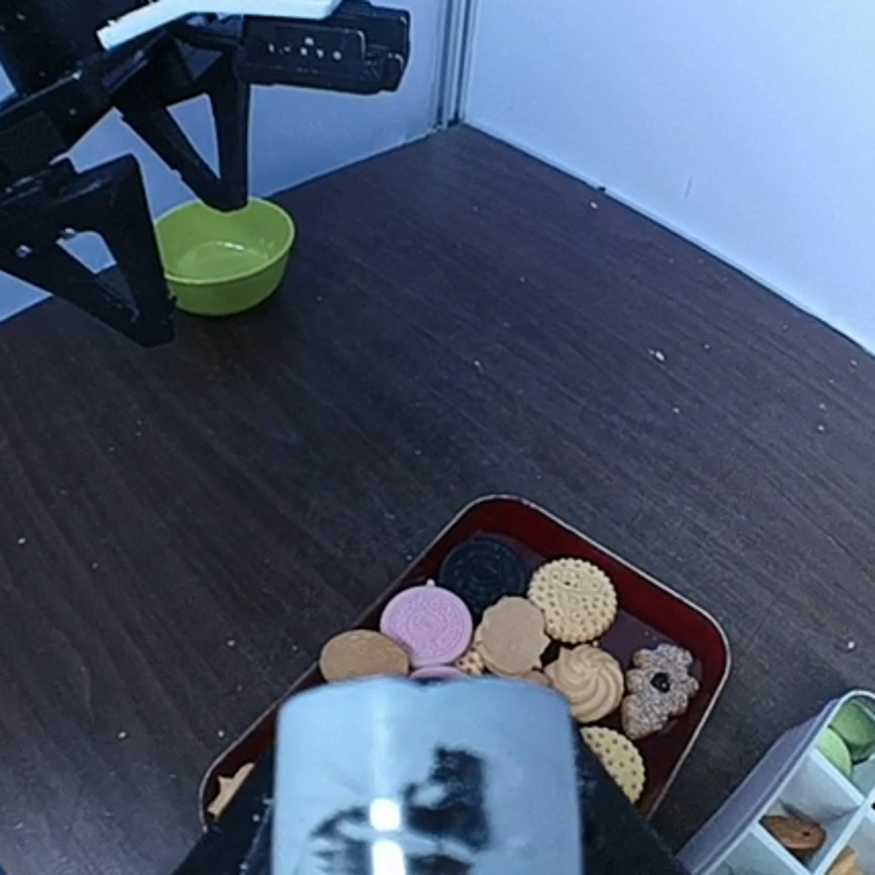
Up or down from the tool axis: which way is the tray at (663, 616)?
It's down in the gripper's frame.

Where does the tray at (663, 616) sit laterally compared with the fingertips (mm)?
Roughly 129 mm right.

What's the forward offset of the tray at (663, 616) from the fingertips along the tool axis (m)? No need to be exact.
Around 0.20 m forward.

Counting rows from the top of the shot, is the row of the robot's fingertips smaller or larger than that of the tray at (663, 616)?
The row number is larger for the robot's fingertips.

